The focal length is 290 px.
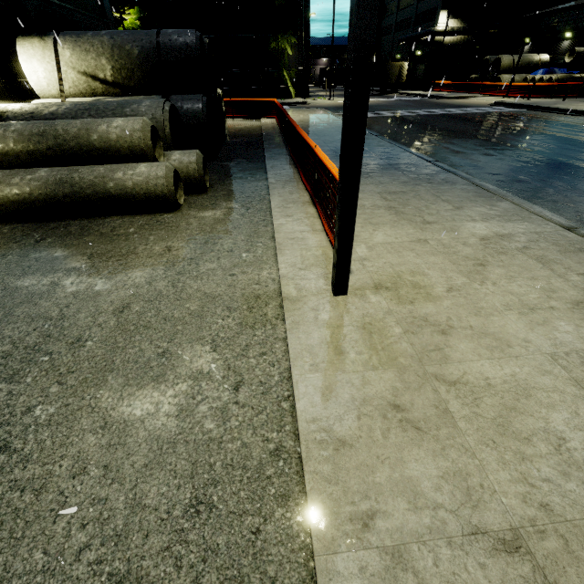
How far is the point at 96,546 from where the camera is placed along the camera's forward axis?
1871 millimetres

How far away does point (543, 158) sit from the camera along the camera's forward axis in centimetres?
1017

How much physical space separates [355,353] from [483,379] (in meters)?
1.14

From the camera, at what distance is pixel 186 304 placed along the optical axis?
12.7ft

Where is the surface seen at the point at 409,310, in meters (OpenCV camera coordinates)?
(1.38, 0.22, 3.43)

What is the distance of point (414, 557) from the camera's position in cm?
168

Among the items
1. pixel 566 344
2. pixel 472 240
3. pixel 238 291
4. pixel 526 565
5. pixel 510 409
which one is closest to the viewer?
pixel 526 565

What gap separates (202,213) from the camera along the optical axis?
21.2 ft

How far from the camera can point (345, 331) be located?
3172 mm

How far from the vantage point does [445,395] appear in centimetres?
252

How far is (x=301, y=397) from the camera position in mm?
2535

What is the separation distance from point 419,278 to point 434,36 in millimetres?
52578

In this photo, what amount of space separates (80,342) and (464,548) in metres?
3.90

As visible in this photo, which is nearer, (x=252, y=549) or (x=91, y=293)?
(x=252, y=549)

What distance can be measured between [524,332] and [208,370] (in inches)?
131

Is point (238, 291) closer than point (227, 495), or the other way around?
point (227, 495)

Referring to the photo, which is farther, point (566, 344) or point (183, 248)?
point (183, 248)

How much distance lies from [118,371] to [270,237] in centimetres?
332

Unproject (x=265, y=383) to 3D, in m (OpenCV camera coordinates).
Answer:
(-0.25, 0.89, 2.83)

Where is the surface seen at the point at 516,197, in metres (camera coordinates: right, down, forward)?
(4.83, -2.04, 6.30)

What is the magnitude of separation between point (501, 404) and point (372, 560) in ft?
5.28

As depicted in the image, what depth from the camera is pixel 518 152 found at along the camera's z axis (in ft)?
35.8

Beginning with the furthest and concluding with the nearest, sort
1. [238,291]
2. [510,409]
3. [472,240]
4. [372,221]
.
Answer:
[372,221] > [472,240] > [238,291] > [510,409]
